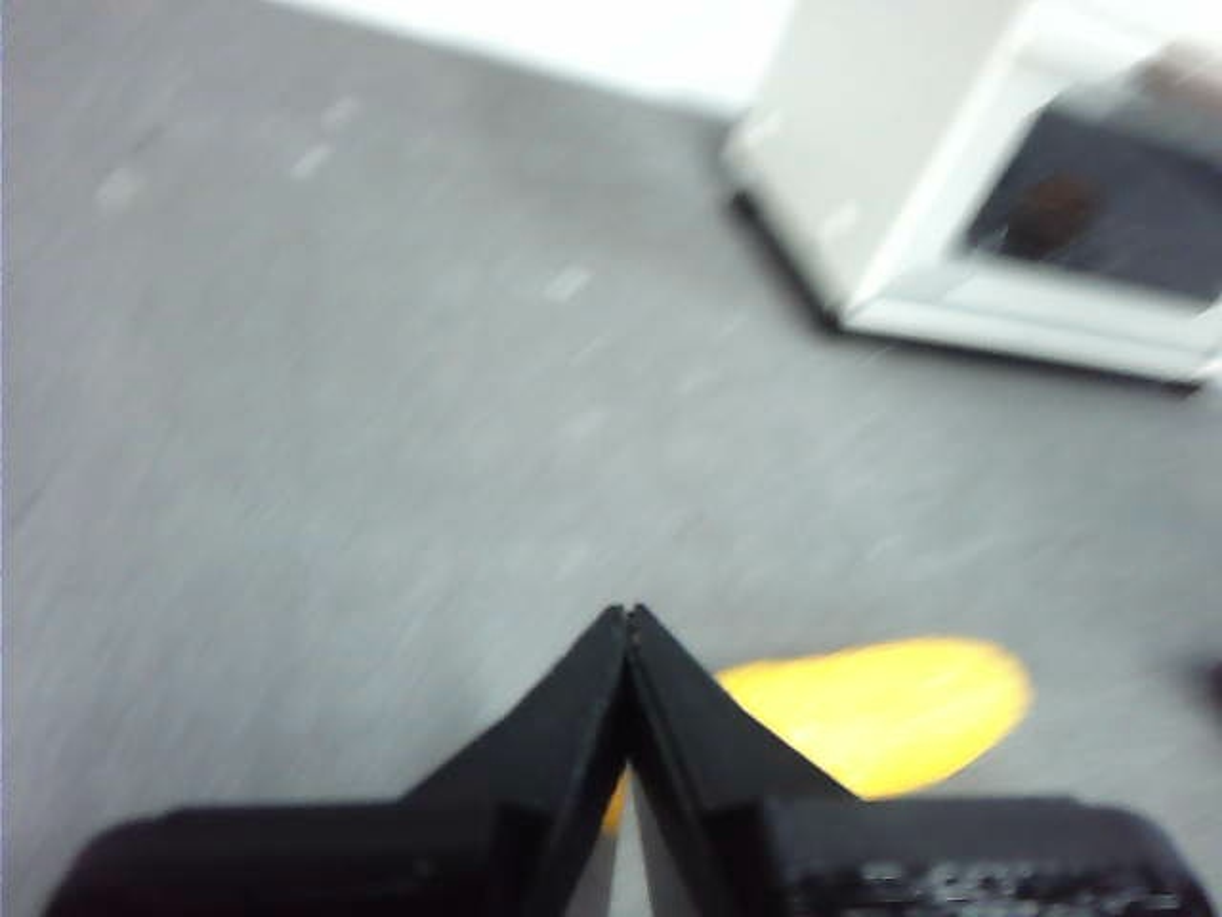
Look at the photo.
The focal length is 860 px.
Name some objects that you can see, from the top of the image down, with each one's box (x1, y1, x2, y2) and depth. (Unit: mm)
white box: [726, 0, 1222, 384], 463 mm
yellow object: [718, 638, 1031, 799], 248 mm

